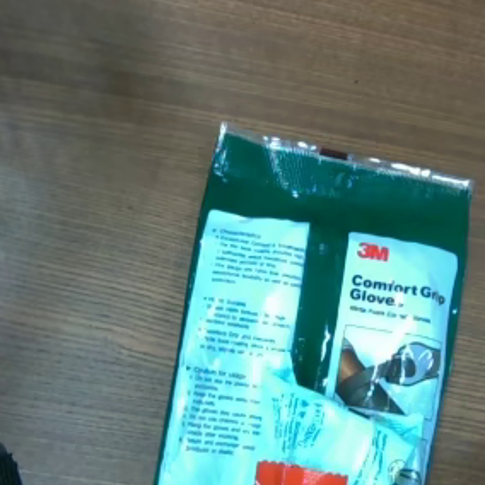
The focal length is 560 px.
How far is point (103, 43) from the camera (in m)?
0.290
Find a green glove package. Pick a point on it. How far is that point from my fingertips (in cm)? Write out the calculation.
Where the fingertips would meet: pixel (305, 474), depth ~ 9.5 cm
Green glove package: pixel (320, 321), depth ~ 26.7 cm
Ahead = object depth - fingertip depth = 26.7 - 9.5 = 17.2 cm
Right of the fingertips ~ 0.5 cm
Down from the fingertips ~ -1.3 cm
Straight-line distance = sqrt(ahead**2 + right**2 + down**2) = sqrt(17.2**2 + 0.5**2 + (-1.3)**2) = 17.3 cm
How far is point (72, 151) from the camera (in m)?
0.278
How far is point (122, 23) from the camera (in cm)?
29.3
